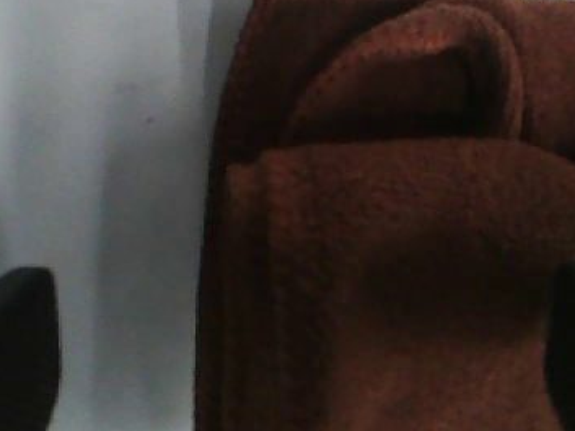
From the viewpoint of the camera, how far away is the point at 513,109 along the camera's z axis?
0.464 feet

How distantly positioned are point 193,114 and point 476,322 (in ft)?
0.202

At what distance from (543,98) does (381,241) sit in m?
0.052

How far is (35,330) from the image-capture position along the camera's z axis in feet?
0.372

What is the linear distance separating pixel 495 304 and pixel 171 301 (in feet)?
0.199

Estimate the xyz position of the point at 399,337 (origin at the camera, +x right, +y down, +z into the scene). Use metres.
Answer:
(0.016, 0.017, 0.117)

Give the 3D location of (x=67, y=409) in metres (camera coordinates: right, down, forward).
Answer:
(-0.039, 0.034, 0.150)

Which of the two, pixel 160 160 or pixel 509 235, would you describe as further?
pixel 160 160

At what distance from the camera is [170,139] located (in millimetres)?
145

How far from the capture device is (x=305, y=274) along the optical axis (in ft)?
0.369

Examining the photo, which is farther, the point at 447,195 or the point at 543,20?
the point at 543,20

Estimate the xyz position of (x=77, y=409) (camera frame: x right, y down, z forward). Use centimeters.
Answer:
(-3.7, 3.4, 15.1)

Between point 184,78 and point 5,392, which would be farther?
point 184,78

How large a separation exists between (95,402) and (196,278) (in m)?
0.028

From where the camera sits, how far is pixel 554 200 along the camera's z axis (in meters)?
0.123

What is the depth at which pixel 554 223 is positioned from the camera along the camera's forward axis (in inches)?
4.80

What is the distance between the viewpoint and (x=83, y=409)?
151 mm

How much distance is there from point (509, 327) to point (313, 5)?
0.064 metres

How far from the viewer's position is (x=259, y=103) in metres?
0.141

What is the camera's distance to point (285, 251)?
113 mm

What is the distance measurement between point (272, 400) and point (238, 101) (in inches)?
2.01
